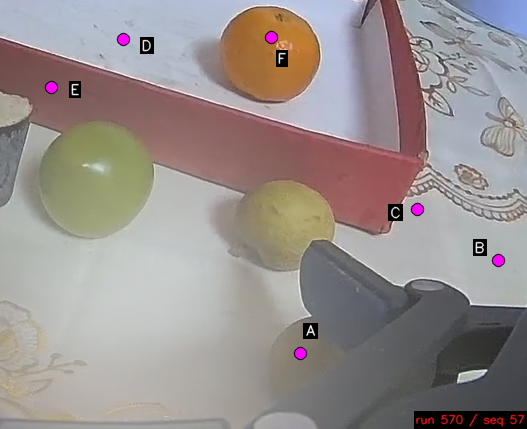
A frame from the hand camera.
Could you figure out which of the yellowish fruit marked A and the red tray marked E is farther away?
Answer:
The red tray is the farther one.
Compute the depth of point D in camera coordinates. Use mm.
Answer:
It's roughly 268 mm from the lens.
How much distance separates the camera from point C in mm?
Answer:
About 243 mm from the camera.
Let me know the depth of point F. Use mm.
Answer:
Depth: 246 mm.
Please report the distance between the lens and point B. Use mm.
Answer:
235 mm from the camera.
